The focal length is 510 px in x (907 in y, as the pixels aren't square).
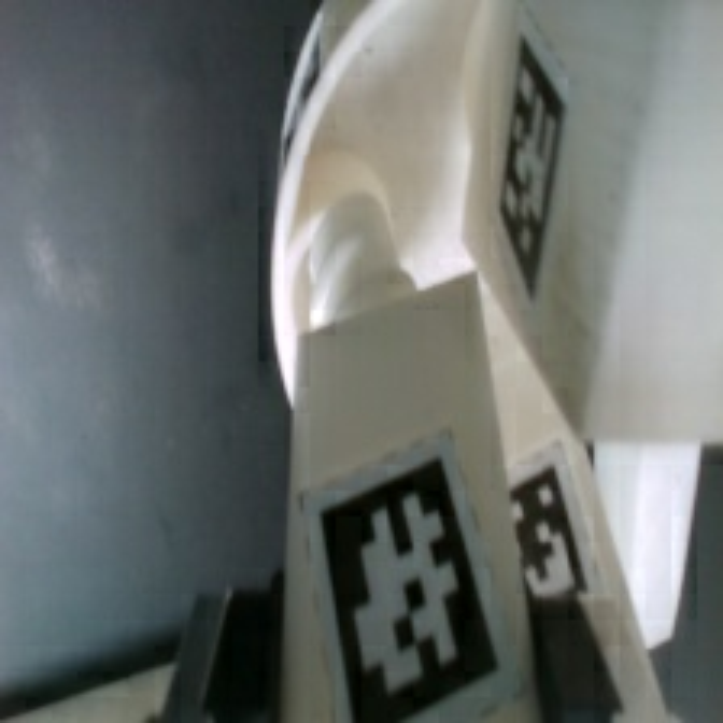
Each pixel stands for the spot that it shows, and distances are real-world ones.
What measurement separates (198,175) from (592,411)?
11.9 centimetres

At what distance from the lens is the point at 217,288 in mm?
165

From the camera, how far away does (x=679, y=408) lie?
7.1 centimetres

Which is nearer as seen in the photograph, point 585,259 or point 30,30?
point 585,259

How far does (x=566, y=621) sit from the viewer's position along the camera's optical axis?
7.5 centimetres

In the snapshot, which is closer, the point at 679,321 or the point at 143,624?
the point at 679,321

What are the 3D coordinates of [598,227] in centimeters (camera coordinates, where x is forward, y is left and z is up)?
(7.1, -3.2, 1.0)

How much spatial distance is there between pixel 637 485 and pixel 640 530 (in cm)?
1.3

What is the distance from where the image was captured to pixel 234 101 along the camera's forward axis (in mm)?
146

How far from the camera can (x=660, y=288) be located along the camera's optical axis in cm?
6.7

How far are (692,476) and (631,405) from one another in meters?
0.120

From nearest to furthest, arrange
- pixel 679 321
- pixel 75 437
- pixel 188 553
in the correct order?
pixel 679 321
pixel 75 437
pixel 188 553

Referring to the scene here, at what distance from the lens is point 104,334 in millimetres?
168

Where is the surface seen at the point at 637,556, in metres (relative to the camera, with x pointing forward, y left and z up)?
(0.180, -0.095, -0.040)

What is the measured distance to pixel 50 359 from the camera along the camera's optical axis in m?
0.169

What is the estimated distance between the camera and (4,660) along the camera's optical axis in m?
0.216

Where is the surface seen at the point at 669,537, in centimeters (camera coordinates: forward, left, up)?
(17.8, -10.5, -3.6)

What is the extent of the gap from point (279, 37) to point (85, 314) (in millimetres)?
82

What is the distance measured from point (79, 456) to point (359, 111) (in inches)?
5.31

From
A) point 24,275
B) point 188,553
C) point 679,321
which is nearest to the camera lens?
point 679,321

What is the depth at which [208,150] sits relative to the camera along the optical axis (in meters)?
0.150

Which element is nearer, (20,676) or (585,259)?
(585,259)

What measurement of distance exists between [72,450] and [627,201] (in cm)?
18.3
